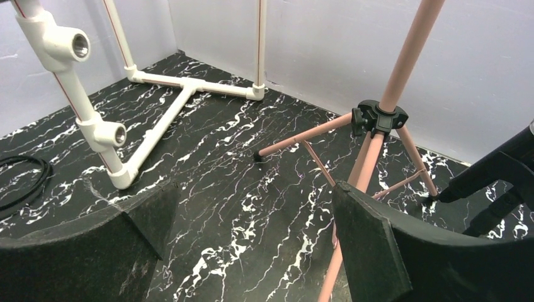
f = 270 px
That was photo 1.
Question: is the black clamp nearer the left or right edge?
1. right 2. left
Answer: 1.

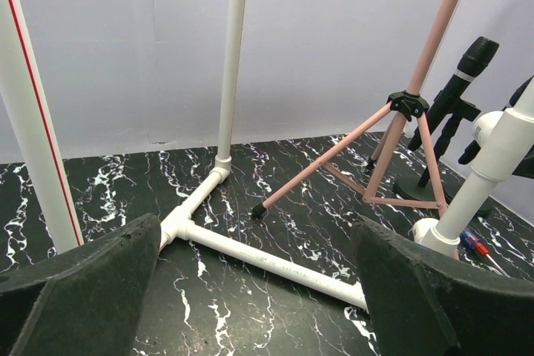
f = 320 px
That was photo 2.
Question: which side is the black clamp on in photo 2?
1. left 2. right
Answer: 2.

